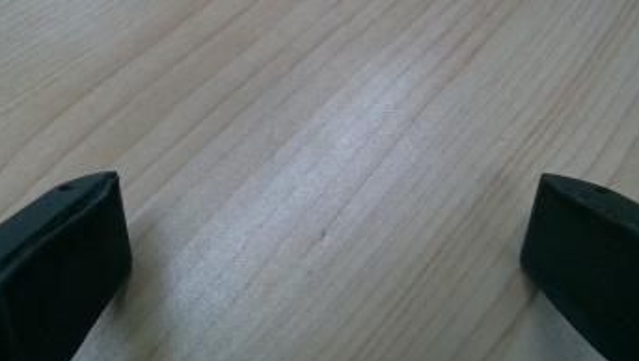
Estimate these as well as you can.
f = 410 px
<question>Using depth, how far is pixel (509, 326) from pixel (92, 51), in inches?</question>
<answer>5 in</answer>
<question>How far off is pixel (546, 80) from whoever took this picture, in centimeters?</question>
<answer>12 cm</answer>
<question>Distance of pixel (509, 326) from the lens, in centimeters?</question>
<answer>9 cm</answer>
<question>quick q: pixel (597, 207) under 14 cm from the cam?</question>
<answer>yes</answer>
